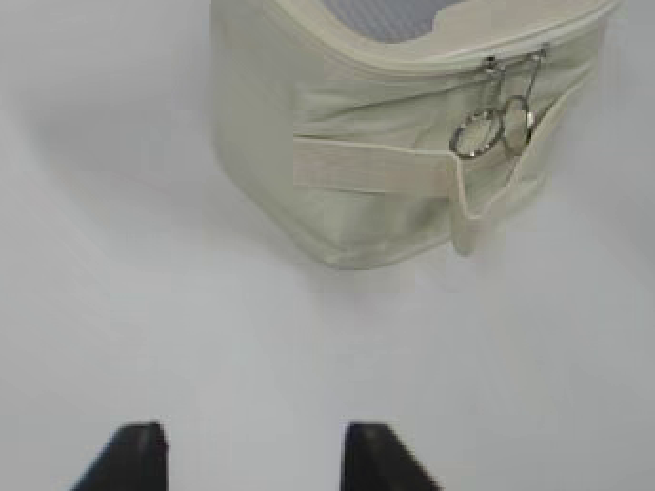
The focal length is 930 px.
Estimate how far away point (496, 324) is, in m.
0.45
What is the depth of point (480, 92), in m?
0.41
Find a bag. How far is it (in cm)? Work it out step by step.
Pixel: (408, 14)
Edge pixels: (214, 93), (601, 32)
Apparent span = √((601 - 214)² + (93 - 32)²) = 392 px
Real span ≈ 18.4 cm
Distance = focal length · real span / apparent span = 930 · 18.4 / 392 = 43.7 cm
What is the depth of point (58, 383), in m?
0.42
